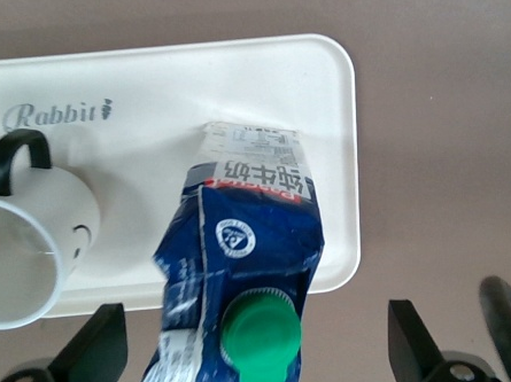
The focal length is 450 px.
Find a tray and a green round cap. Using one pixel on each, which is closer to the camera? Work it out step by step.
Tray: pixel (121, 116), depth ~ 34.8 cm
Green round cap: pixel (262, 325), depth ~ 16.9 cm
Compare the depths: 16.9 < 34.8
Answer: green round cap
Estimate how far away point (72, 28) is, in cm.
33.2
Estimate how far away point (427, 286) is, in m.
0.41
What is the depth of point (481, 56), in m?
0.35
